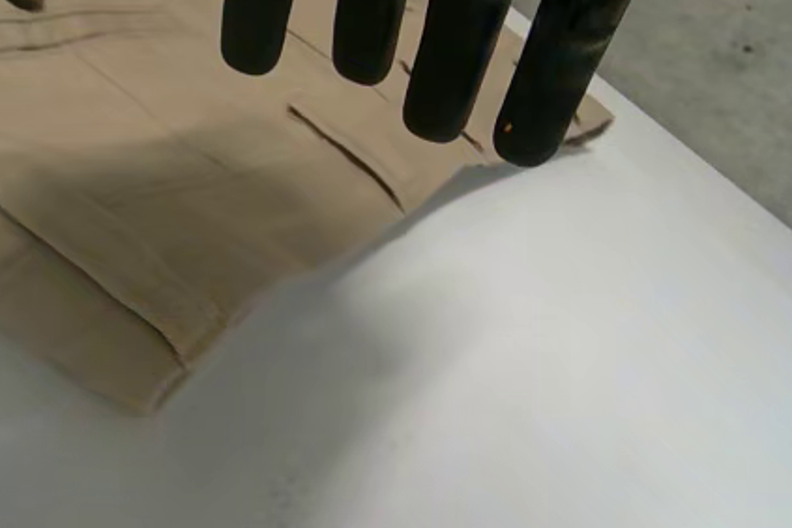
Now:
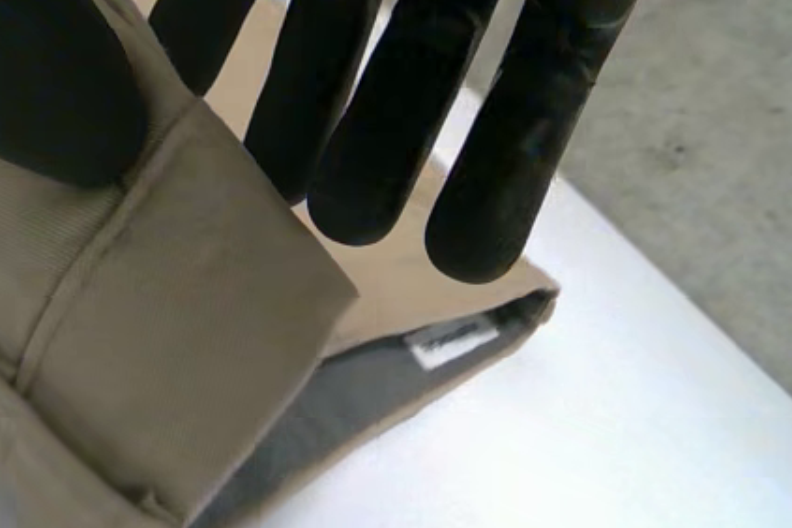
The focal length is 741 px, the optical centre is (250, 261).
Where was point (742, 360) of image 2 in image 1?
out of view
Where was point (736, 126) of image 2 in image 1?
out of view
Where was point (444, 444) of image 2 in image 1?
[523, 299]
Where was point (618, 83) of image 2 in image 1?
out of view
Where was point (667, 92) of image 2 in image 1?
out of view
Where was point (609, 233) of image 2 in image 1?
[674, 143]
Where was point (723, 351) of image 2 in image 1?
out of view
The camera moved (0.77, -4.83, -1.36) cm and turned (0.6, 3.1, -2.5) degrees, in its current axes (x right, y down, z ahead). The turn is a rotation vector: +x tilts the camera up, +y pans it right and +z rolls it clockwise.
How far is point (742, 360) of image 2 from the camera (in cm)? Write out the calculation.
Match in image 1: out of view, so can't triangulate
Depth by eye ≈ 56.2 cm
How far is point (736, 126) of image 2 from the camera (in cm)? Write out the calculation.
Match in image 1: out of view, so can't triangulate
Depth by eye ≈ 55.3 cm
